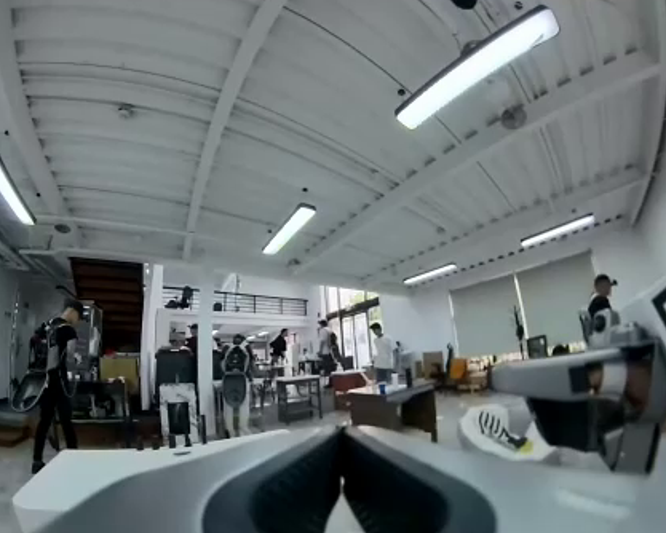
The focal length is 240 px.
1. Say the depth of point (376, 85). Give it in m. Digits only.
1.53
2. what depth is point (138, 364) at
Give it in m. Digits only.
2.65
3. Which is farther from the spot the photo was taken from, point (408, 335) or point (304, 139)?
point (408, 335)
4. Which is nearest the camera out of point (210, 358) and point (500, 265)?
point (210, 358)
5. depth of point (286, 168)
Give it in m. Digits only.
2.27
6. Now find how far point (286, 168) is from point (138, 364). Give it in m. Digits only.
3.24
